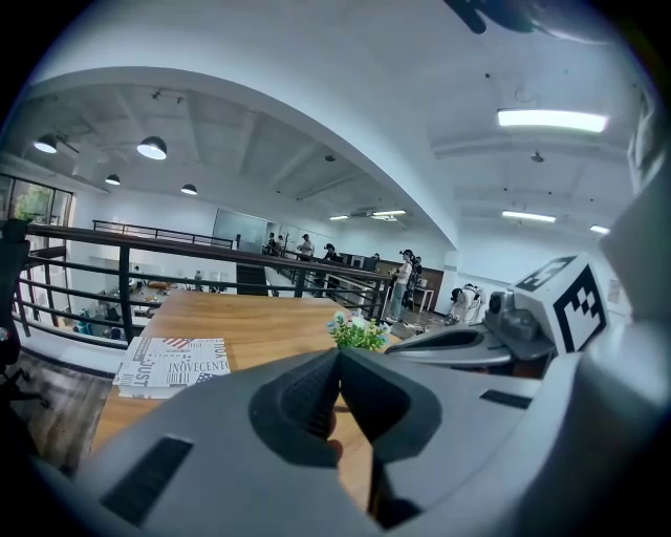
[request] How much distance separates the camera from the spot at pixel (327, 201)? Answer in m. Number only.
[reply] 5.5
[request] The spot at pixel (420, 245) or the spot at pixel (269, 134): which one is farther away from the camera?
[reply] spot at pixel (420, 245)
[request] Tell me which of the spot at pixel (452, 174) and the spot at pixel (317, 232) sits nearer to the lens.
[reply] spot at pixel (452, 174)
[request] How far do you reckon the spot at pixel (327, 201) is from the spot at pixel (461, 236)? Answer in m. Number only.
[reply] 4.6
[request] How far does the camera sit from the spot at pixel (461, 236)? Answer in m. Number only.
[reply] 3.9
[request] Can you tell if the spot at pixel (460, 220) is more than 3 m away from the camera? Return a boolean.
[reply] true
[request] Tell me the distance between the spot at pixel (269, 134) and the spot at pixel (460, 220). Answer in m. Number only.
[reply] 5.6
[request] The spot at pixel (317, 232) to the spot at pixel (420, 245), how far? Answer in m. Number only.
[reply] 3.6
